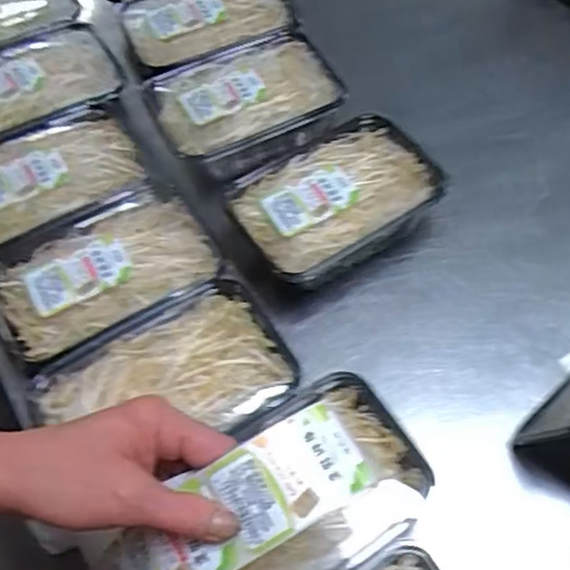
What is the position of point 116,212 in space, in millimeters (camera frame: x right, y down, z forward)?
(-143, -62, 617)

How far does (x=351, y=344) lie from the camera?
1.938 feet

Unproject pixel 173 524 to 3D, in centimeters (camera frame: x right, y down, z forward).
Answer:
(-5.3, 11.7, 34.1)

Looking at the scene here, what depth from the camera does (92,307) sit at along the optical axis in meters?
0.56

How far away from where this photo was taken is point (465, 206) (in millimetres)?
662

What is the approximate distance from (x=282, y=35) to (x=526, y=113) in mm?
269

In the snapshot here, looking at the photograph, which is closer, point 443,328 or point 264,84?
point 443,328

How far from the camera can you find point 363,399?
0.51 m

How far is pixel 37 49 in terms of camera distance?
72.1cm

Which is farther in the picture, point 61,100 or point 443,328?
point 61,100

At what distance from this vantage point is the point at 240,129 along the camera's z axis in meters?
0.66

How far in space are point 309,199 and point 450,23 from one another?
1.174 ft

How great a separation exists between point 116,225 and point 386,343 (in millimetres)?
252

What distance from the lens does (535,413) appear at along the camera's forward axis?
21.21 inches

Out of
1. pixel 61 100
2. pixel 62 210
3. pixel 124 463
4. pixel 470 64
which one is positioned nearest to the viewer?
pixel 124 463

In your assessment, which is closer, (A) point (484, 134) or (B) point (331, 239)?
(B) point (331, 239)

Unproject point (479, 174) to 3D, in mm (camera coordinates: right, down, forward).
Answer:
(200, -113, 683)

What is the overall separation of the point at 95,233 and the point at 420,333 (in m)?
0.29

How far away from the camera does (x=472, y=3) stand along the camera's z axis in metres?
0.81

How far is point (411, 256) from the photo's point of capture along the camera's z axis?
0.64m

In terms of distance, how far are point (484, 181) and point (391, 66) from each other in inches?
8.10

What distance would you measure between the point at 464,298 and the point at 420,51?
337 mm

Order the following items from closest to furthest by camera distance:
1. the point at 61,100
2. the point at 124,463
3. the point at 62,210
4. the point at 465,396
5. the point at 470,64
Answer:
1. the point at 124,463
2. the point at 465,396
3. the point at 62,210
4. the point at 61,100
5. the point at 470,64
